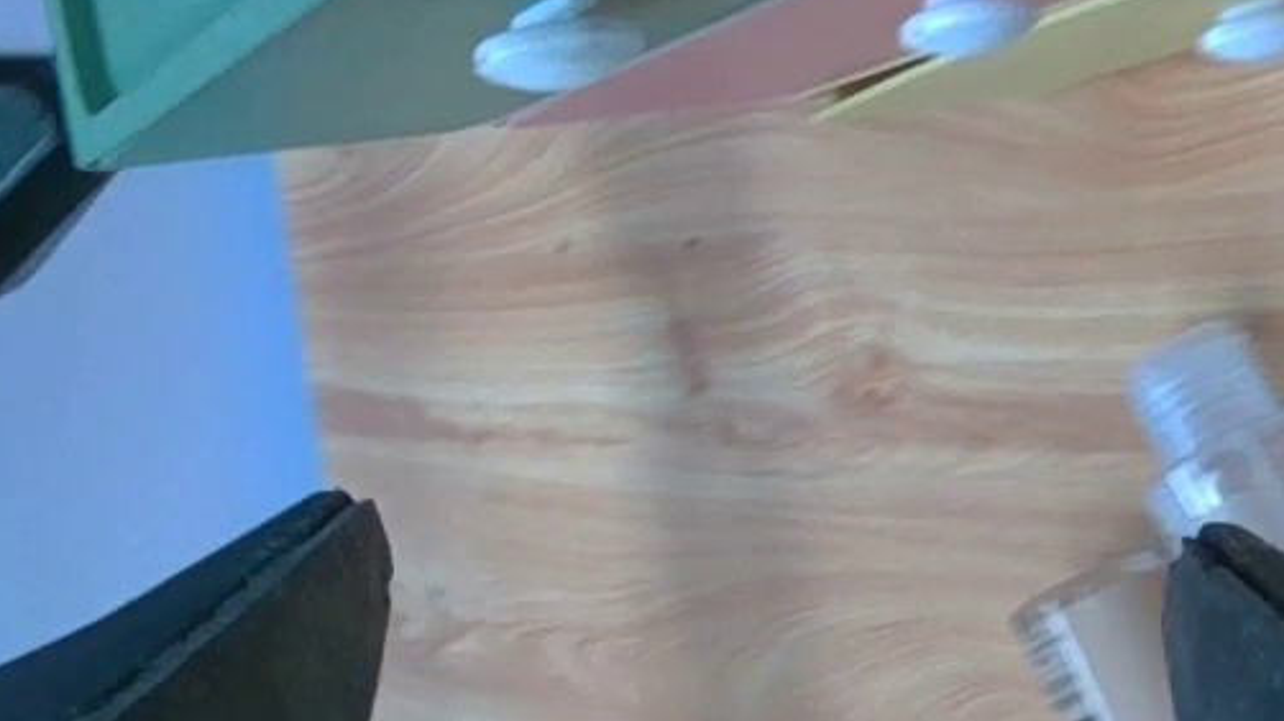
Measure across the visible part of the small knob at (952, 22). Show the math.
Actual size ≈ 2.0 cm
Endpoints: (898, 36), (1029, 3)
Size in the image = sqrt((1029 - 898)^2 + (36 - 3)^2) = 135 px
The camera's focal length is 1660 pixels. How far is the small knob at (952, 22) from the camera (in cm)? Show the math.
Distance from the camera = focal length * actual size / size in the image = 1660 * 2.0 / 135 = 24.6 cm
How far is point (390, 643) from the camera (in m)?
0.76
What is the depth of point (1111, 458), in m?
0.39
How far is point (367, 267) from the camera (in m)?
0.71
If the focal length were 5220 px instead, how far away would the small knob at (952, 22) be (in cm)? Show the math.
Distance from the camera = focal length * actual size / size in the image = 5220 * 2.0 / 135 = 77.3 cm
